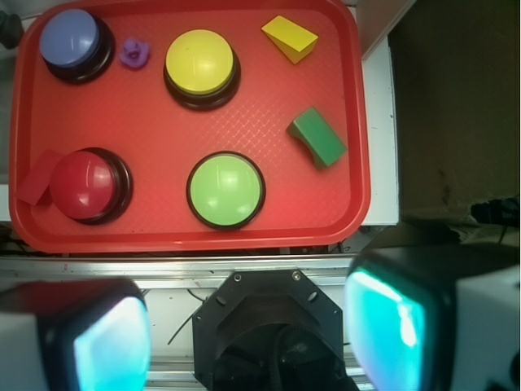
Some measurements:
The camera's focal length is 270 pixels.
Query: Is there a red button in view?
Result: yep
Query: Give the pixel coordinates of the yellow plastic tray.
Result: This image doesn't seem to have a yellow plastic tray in it.
Query: Locate the yellow button with one point.
Result: column 200, row 63
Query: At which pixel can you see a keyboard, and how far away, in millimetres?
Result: I can't answer that: there isn't a keyboard in the photo.
Query: What's the yellow wedge's width? In millimetres, please. Roughly is fine. Answer in a sentence.
Result: Edge to edge, the yellow wedge spans 37mm.
